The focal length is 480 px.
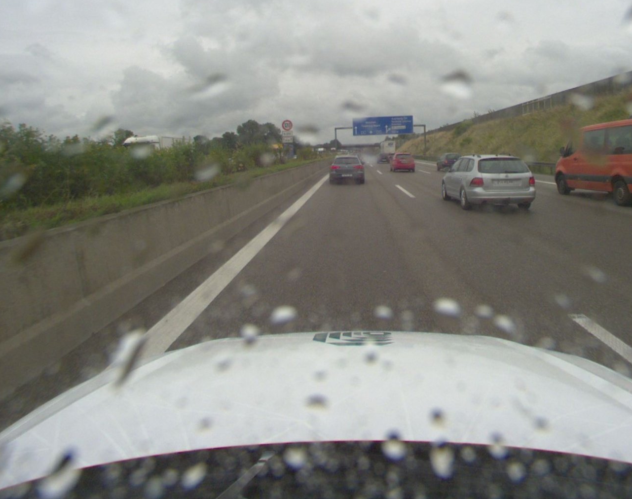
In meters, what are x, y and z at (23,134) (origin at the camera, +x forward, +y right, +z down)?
(6.40, -3.85, -1.51)

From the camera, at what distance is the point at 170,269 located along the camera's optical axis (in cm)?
606

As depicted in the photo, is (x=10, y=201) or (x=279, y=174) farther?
(x=279, y=174)

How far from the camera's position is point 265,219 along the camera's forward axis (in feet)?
36.8

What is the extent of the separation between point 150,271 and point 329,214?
6.83m

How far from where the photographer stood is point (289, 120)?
33004 millimetres

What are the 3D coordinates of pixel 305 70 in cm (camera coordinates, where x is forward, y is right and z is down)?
(3186, -77, -1227)

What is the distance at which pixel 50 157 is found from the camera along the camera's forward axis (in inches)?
273

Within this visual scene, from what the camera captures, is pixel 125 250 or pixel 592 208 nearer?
pixel 125 250

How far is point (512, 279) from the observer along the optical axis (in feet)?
18.5

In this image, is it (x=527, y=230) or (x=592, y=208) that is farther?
(x=592, y=208)

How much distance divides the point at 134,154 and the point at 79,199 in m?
2.50

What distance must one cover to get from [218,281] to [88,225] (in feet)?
6.09

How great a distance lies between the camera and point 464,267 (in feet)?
20.7

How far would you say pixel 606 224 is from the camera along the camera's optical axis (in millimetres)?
9421

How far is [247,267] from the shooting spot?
21.9 ft

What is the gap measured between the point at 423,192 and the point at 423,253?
10.8m

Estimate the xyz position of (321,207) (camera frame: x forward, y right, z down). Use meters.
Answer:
(13.58, 0.18, -1.21)

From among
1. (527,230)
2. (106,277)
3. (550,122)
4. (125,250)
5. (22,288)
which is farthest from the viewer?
(550,122)

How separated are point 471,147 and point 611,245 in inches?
2738

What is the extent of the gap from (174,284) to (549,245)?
557 cm

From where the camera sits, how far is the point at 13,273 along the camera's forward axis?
11.8 feet

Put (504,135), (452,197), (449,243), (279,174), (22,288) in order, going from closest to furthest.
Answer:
(22,288) < (449,243) < (452,197) < (279,174) < (504,135)
